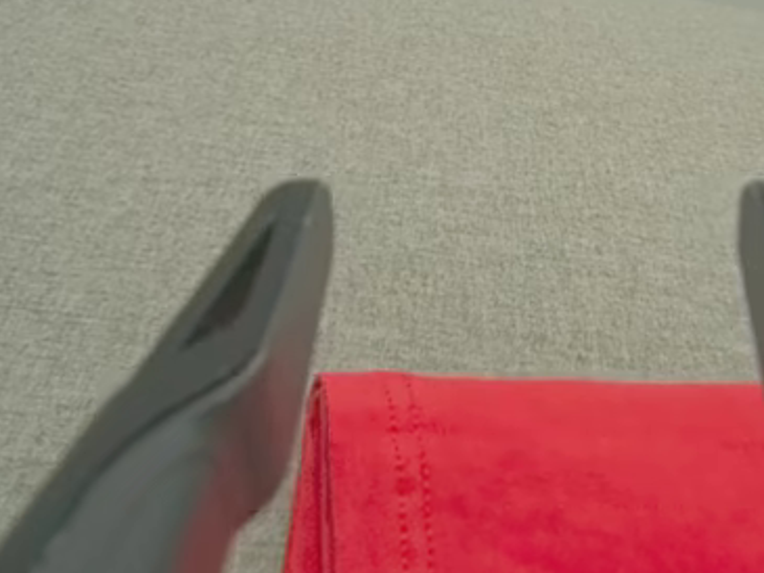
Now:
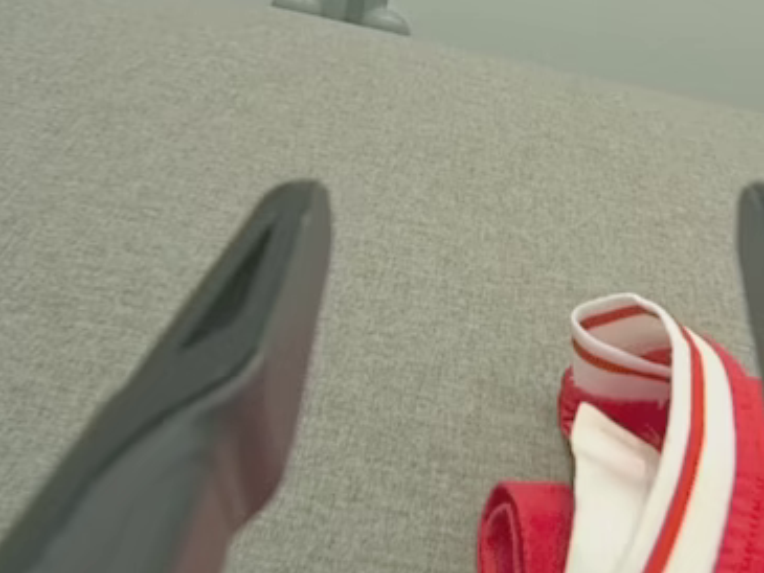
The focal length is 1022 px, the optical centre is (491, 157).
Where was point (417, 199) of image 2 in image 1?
[274, 97]
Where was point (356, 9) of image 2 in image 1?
out of view
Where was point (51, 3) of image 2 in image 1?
out of view
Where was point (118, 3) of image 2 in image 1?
out of view
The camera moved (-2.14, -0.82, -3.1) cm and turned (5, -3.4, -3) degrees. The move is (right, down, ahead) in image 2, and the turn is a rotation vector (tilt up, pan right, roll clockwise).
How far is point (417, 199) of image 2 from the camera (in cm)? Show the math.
In image 1: (274, 97)
Lens distortion: small
Without the rotation = (274, 97) rotated by (-5, 3.4, 3) degrees = (338, 177)
Parallax in x = 338 - 417 = -79 px
Pixels from centre = 338 - 491 = -153 px
Depth = (focal length * move right - pixels from centre * move ahead) / parallax = (1022 * (-2.14) - (-153) * (-3.1)) / (-79) = (-2187.08 - 474.3) / (-79) = -2661.38 / (-79) = 33.7 cm
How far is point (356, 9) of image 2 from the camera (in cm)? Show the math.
In image 1: out of view, so can't triangulate
Depth: about 77.3 cm
